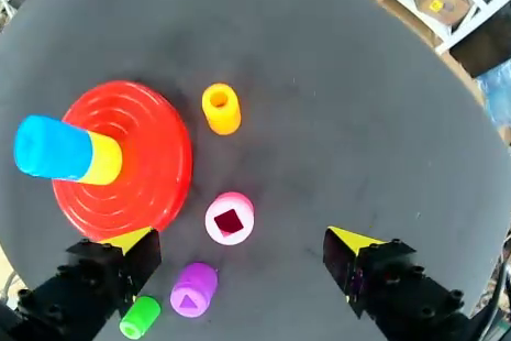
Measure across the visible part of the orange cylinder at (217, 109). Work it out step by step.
Physical size ≈ 2.7 cm
Opposite edges: (203, 109), (239, 109)
Size in pixels = 239 - 203 = 36 px
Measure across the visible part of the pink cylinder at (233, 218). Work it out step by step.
Physical size ≈ 3.4 cm
Opposite edges: (204, 218), (253, 218)
Size in pixels = 253 - 204 = 49 px
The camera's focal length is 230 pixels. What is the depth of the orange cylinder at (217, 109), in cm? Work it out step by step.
Depth = focal length · physical size / size in pixels = 230 · 2.7 / 36 = 17.2 cm
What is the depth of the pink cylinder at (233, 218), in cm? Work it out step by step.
Depth = focal length · physical size / size in pixels = 230 · 3.4 / 49 = 16.0 cm
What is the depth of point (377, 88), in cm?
22.7
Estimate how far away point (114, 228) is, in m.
0.185
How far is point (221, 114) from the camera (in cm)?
17.3
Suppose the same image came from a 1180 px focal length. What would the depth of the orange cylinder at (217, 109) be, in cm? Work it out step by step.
Depth = focal length · physical size / size in pixels = 1180 · 2.7 / 36 = 88.5 cm
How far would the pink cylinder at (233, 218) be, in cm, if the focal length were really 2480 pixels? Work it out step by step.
Depth = focal length · physical size / size in pixels = 2480 · 3.4 / 49 = 172.1 cm
